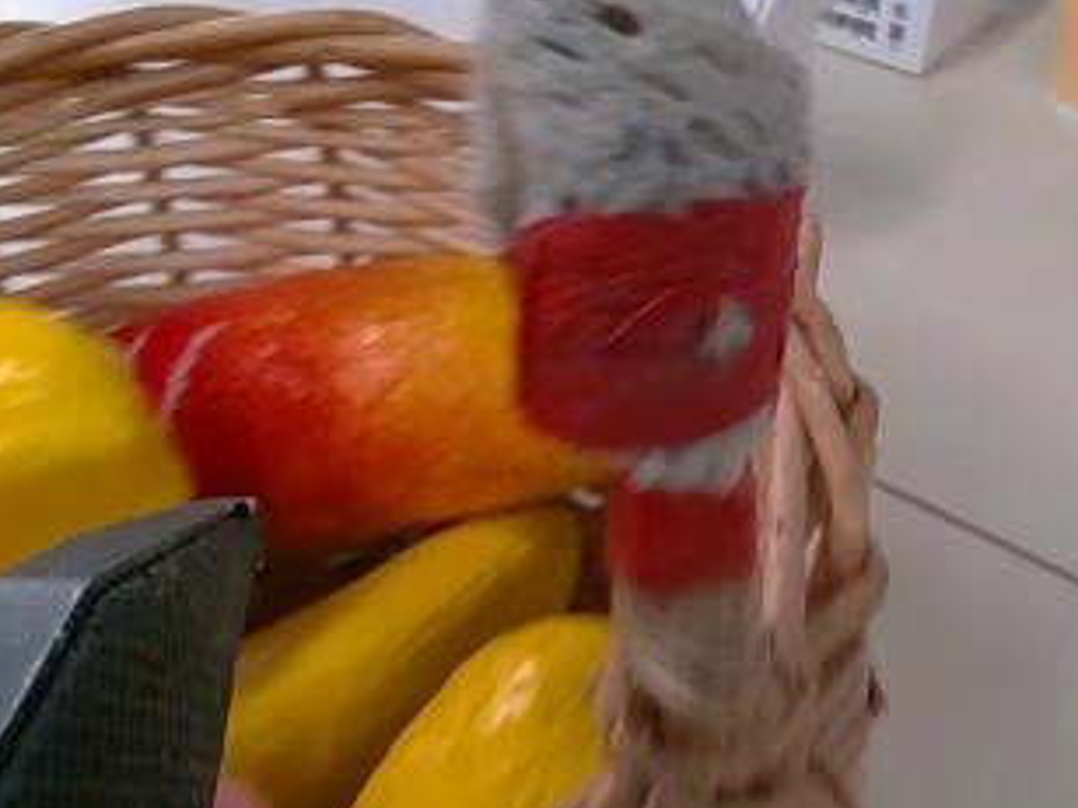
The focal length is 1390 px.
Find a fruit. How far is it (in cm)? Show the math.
Pixel: (334, 397)
Edges: (329, 276), (391, 534)
Size in the image = √((391 - 329)² + (534 - 276)²) = 265 px
True size ≈ 4.6 cm
Depth = focal length × true size / size in the image = 1390 × 4.6 / 265 = 24.1 cm
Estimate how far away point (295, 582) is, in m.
0.239
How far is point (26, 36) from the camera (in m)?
0.231
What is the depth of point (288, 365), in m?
0.227
